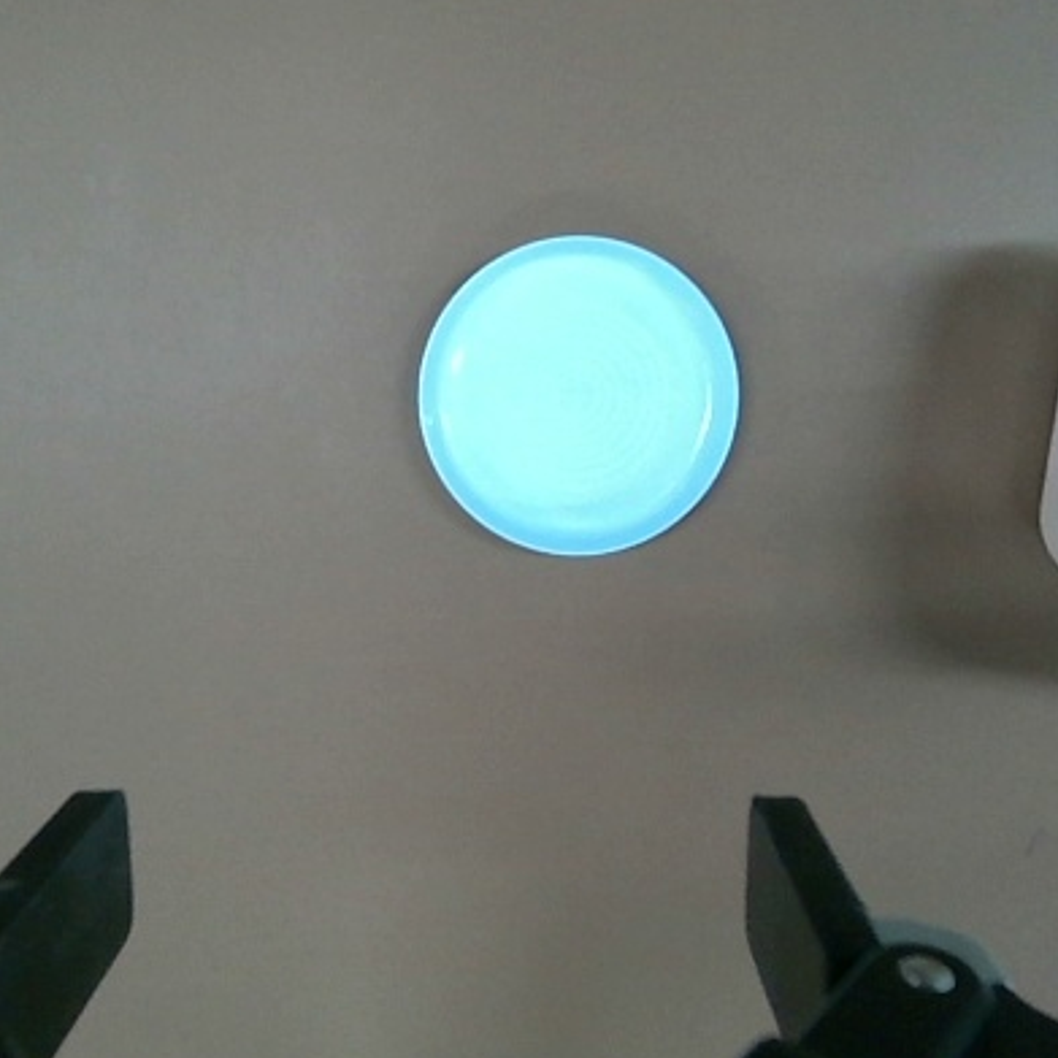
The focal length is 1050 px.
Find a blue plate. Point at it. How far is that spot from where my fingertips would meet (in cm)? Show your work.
Where the fingertips would meet: at (438, 854), depth ≈ 16.4 cm
Blue plate: at (577, 385), depth ≈ 62.4 cm
Ahead = object depth − fingertip depth = 62.4 − 16.4 = 46.0 cm
Right of the fingertips ≈ 5.4 cm
Down from the fingertips ≈ -10.5 cm
Total distance = √(ahead² + right² + down²) = √(46.0² + 5.4² + (-10.5)²) = 47.5 cm
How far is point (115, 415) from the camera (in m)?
0.635
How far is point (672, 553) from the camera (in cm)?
63.3
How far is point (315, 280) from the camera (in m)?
0.629
